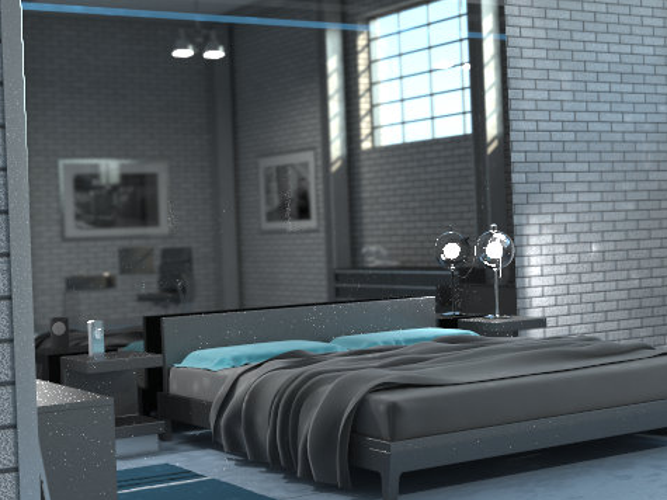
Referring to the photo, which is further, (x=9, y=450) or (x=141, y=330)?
(x=141, y=330)

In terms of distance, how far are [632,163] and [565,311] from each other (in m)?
1.26

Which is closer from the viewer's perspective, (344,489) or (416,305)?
(344,489)

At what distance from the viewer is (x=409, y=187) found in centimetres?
784

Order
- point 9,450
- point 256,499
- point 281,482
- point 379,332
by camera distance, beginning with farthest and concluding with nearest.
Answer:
1. point 379,332
2. point 281,482
3. point 256,499
4. point 9,450

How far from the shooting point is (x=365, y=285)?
767 centimetres

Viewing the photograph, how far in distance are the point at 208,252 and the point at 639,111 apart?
373cm

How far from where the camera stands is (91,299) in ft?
22.1

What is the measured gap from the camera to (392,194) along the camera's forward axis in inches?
306

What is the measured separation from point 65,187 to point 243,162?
3.54ft

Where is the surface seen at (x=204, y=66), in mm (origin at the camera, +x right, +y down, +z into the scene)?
(-736, -1046, 7105)

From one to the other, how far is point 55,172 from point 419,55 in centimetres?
251

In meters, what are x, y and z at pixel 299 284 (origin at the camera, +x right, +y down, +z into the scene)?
(-0.20, 0.20, 7.42)

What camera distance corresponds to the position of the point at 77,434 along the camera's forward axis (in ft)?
10.8

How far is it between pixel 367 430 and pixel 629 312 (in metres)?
4.43

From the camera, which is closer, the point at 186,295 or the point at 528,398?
the point at 528,398

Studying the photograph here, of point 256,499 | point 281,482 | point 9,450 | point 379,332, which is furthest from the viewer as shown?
point 379,332

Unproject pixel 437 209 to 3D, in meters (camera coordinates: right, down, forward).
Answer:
(0.67, -0.26, 7.96)

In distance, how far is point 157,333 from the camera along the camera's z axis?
22.8 ft

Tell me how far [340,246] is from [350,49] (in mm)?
1209

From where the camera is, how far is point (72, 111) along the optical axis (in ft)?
22.0

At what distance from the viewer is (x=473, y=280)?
811 centimetres

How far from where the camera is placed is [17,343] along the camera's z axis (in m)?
2.11
